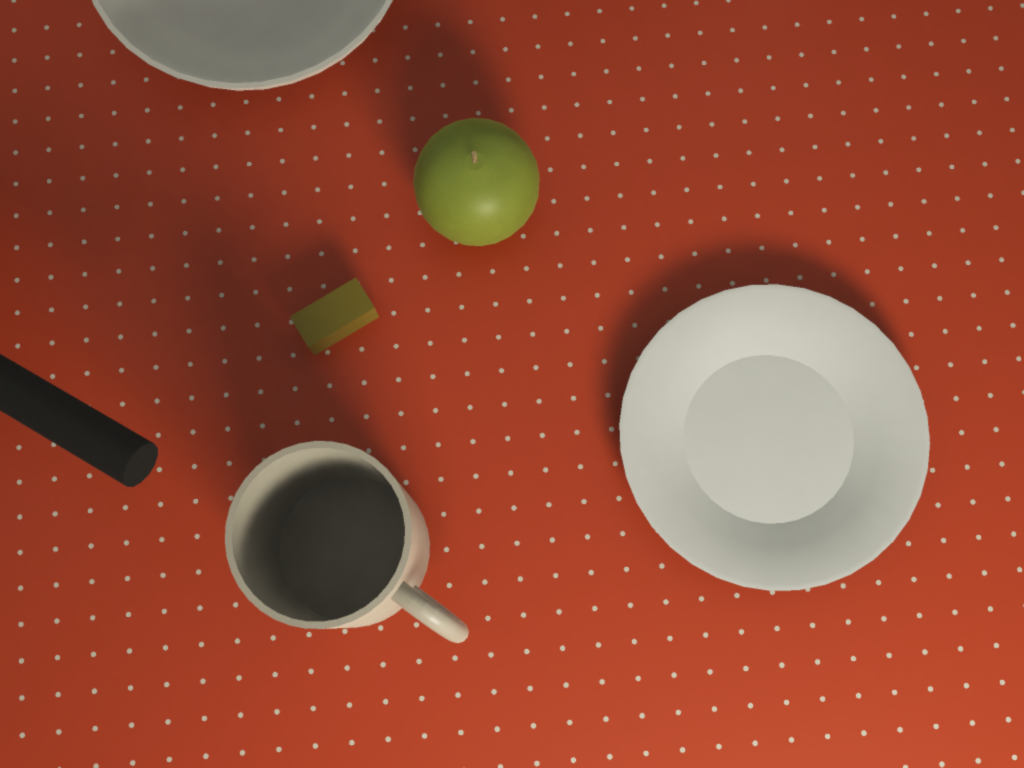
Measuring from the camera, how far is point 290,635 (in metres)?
0.63

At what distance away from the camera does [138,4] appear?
67.1cm

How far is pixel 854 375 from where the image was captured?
645 mm

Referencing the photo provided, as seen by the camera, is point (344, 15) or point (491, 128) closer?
point (491, 128)

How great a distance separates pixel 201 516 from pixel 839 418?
0.34m

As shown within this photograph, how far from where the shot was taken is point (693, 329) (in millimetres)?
644

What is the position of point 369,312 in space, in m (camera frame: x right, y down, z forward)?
(-0.076, -0.038, 0.644)

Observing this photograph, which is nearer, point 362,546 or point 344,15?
point 362,546

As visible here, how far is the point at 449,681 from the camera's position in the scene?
0.62m

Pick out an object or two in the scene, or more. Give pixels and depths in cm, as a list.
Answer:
- mug (331, 542): 63.4 cm
- plate (774, 437): 64.4 cm

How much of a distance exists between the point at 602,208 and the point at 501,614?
9.00 inches

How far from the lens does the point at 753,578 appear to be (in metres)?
0.62

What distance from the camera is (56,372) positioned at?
0.66 metres

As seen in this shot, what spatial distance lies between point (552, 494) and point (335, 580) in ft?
0.40

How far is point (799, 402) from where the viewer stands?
0.65 meters

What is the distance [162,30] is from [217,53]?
0.03m

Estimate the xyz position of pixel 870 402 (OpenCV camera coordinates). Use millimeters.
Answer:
(190, 10, 642)

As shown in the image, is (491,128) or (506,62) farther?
(506,62)
